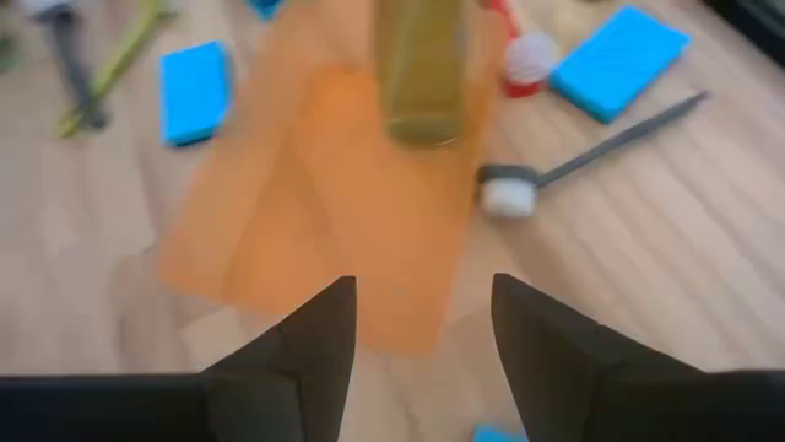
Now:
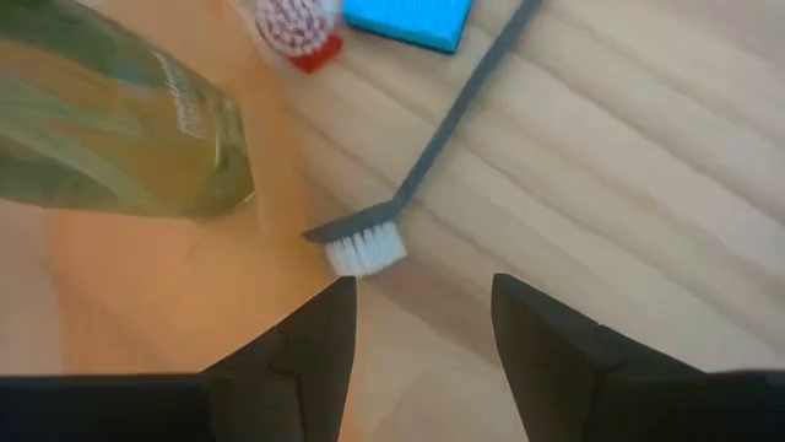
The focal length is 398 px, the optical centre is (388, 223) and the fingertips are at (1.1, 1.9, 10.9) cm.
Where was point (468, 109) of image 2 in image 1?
[601, 157]
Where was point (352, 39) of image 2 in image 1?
[546, 92]
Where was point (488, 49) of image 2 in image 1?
[626, 129]
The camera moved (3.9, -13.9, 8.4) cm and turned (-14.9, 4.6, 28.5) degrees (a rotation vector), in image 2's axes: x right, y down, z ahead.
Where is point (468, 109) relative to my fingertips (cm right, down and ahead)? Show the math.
In image 1: (601, 157)
Lens distortion: small
With the camera's turn undone = (601, 157) rotated by (14.9, -4.6, -28.5) degrees = (497, -45)
Disparity in y = -45 − 109 = -154 px
Pixels from centre = -45 − 223 = -268 px
Depth = (focal length × move down − pixels from centre × move ahead) ÷ disparity = (398 × (-13.9) − (-268) × 8.4) ÷ (-154) = (-5532.2 − (-2251.2)) ÷ (-154) = -3281 ÷ (-154) = 21.3 cm
Right of the camera = (x − centre x) × depth ÷ focal length = (468 − 388) × 21.3 ÷ 398 = 4.3 cm
Down from the camera = (y − centre y) × depth ÷ focal length = (109 − 223) × 21.3 ÷ 398 = -6.1 cm
From the fingertips = (right, down, depth) − fingertips = (4.3, -6.1, 21.3) − (1.1, 1.9, 10.9) = (3.2, -8.0, 10.4) cm
Between the fingers? no
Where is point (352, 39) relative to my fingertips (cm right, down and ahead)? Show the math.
In image 1: (546, 92)
Lens distortion: small
With the camera's turn undone = (546, 92) rotated by (14.9, -4.6, -28.5) degrees = (414, -91)
Disparity in y = -91 − 39 = -130 px
Pixels from centre = -91 − 223 = -314 px
Depth = (focal length × move down − pixels from centre × move ahead) ÷ disparity = (398 × (-13.9) − (-314) × 8.4) ÷ (-130) = (-5532.2 − (-2637.6)) ÷ (-130) = -2894.6 ÷ (-130) = 22.3 cm
Right of the camera = (x − centre x) × depth ÷ focal length = (352 − 388) × 22.3 ÷ 398 = -2.0 cm
Down from the camera = (y − centre y) × depth ÷ focal length = (39 − 223) × 22.3 ÷ 398 = -10.3 cm
From the fingertips = (right, down, depth) − fingertips = (-2.0, -10.3, 22.3) − (1.1, 1.9, 10.9) = (-3.1, -12.2, 11.4) cm
Between the fingers? no
